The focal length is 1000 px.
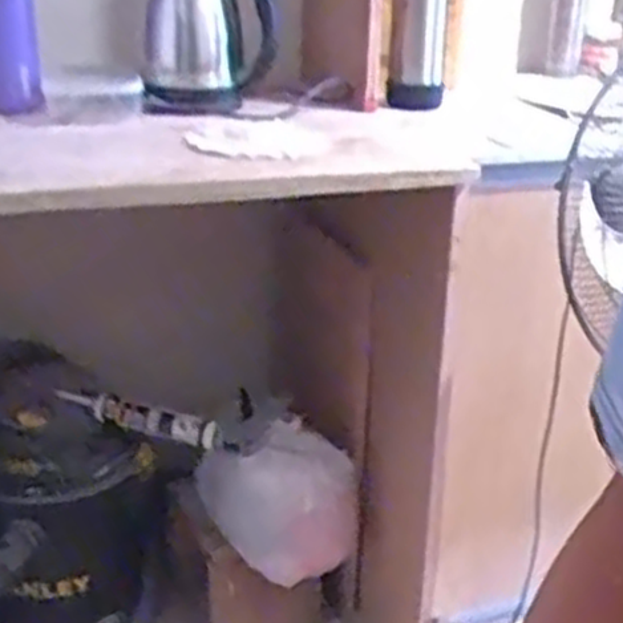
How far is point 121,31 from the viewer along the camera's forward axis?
2314mm

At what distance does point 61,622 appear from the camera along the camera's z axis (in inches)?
75.41

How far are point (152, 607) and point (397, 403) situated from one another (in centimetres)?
66.8

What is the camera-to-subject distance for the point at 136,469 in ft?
6.537

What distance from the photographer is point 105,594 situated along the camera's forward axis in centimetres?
197.3

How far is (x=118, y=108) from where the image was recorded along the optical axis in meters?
1.745

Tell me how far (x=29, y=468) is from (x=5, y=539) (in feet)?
0.440

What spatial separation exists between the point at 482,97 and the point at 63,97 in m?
0.783

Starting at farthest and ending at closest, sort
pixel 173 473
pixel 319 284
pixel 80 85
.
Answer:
pixel 173 473 → pixel 80 85 → pixel 319 284

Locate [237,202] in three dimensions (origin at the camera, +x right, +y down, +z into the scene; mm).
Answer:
(-103, -152, 1410)

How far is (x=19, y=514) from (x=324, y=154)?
88.0 cm

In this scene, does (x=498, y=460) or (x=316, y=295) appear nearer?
(x=316, y=295)

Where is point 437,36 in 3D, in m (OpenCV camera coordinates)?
(0.218, -0.474, 1.727)

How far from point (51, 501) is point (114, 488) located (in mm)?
131

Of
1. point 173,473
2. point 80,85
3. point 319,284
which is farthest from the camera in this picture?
point 173,473

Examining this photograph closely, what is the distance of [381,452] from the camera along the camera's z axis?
6.138 ft

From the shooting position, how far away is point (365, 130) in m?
1.682

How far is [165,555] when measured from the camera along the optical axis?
2046mm

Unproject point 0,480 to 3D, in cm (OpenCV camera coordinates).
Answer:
(-55.2, 30.1, 179.8)

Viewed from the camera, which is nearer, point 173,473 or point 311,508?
point 311,508

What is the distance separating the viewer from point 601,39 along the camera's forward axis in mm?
2101

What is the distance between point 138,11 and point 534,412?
133.0cm
